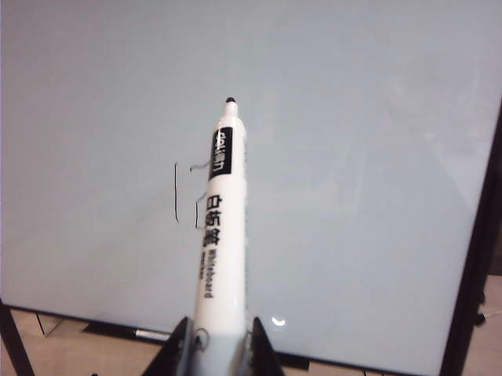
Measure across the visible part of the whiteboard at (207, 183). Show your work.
Real size ≈ 100.7 cm
Edge pixels: (6, 181), (480, 188)
Apparent size = sqrt((480 - 6)^2 + (188 - 181)^2) = 474 px
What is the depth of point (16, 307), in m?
1.036
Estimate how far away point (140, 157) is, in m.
0.741
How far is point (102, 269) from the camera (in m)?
0.892
